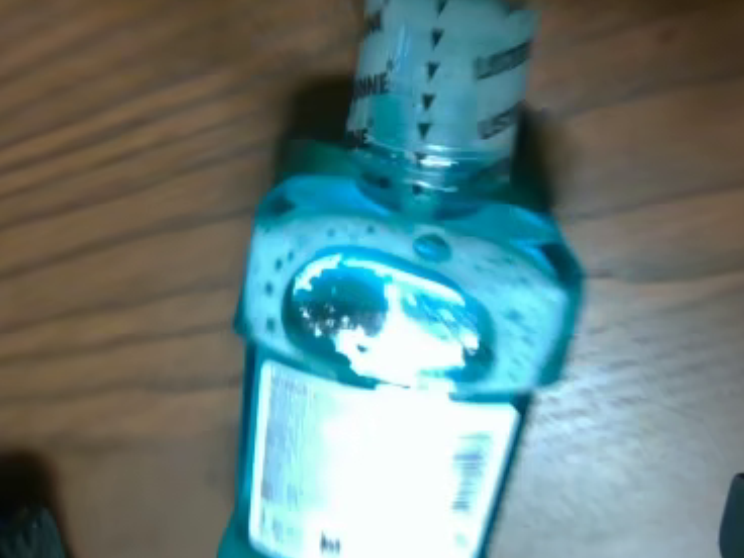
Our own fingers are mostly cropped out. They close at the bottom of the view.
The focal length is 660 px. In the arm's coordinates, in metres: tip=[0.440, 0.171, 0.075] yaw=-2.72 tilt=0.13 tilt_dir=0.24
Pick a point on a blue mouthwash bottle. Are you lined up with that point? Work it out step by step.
Blue mouthwash bottle: pixel (409, 308)
Spot straight below the gripper: (400, 397)
Gap right in the picture ~ 0.001 m
Gap up in the picture ~ 0.020 m
Picture right, in the arm's axes = (cos(yaw), sin(yaw)) = (cos(-2.72), sin(-2.72)) = (-0.912, -0.409)
Picture up, in the arm's axes = (-sin(yaw), cos(yaw)) = (0.409, -0.912)
Move = gap right * picture right + gap up * picture up = 0.001 * (-0.912, -0.409) + 0.020 * (0.409, -0.912) = (0.007, -0.019) m
Goal = tip + move = (0.440, 0.171) + (0.007, -0.019) = (0.447, 0.152) m
Length of the move = sqrt(0.007**2 + (-0.019)**2) = 0.02025 m
Lined up (within 0.02 m)? 0.02025 >= 0.02, so no
